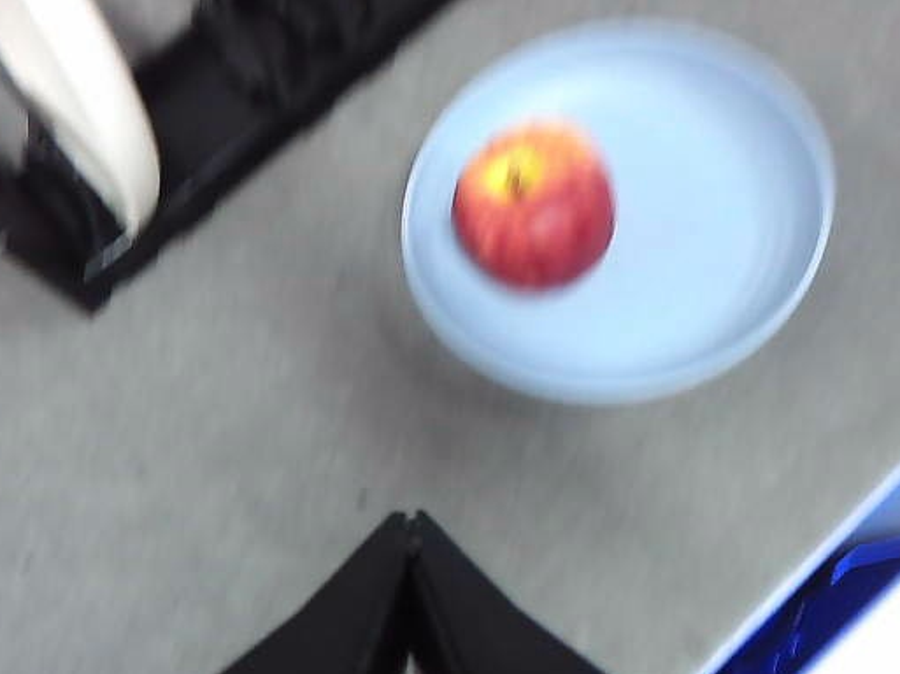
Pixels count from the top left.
> If a gripper is opened to exactly fit the blue plate @ 716,148 and then used on the apple, would the opening be too wide or too narrow?
Too wide.
> If the length of the apple is found by multiplying the length of the blue plate @ 716,148 by some factor, would a factor smaller than 1 be wrong?
No.
